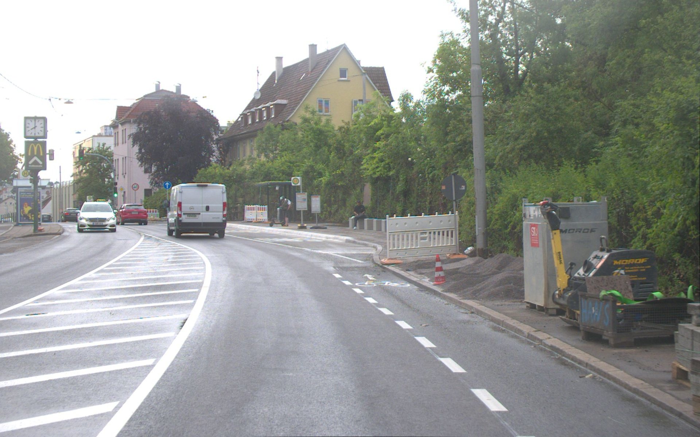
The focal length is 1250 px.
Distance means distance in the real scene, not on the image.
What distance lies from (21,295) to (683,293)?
1051cm

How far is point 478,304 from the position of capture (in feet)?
58.6

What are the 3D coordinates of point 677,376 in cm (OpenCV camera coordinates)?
(275, 135, 1039)

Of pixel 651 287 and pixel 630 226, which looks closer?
pixel 651 287

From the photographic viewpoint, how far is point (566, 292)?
1546 centimetres

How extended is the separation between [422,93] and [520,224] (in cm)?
2775

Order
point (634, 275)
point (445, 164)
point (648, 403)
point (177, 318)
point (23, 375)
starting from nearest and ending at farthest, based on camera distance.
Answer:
point (648, 403) < point (23, 375) < point (634, 275) < point (177, 318) < point (445, 164)

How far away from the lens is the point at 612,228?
15.5 meters

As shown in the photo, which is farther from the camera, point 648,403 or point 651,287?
point 651,287

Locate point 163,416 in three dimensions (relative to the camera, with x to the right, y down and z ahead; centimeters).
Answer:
(-128, 140, 871)

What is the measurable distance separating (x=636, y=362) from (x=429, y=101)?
42.0 m

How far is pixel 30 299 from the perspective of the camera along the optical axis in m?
19.2

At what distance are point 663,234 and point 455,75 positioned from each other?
93.9ft

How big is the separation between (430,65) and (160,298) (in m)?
33.9

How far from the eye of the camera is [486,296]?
18.8 meters

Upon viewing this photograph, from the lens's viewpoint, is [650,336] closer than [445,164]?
Yes

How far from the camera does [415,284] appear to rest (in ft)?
75.9

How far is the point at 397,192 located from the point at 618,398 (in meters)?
51.2

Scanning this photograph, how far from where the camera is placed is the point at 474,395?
9.80 meters

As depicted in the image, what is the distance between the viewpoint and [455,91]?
4441cm

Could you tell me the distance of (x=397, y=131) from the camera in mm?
57079

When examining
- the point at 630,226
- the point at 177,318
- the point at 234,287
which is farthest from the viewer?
the point at 234,287

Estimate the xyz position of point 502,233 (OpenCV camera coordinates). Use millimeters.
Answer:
(3481, 427, 28137)
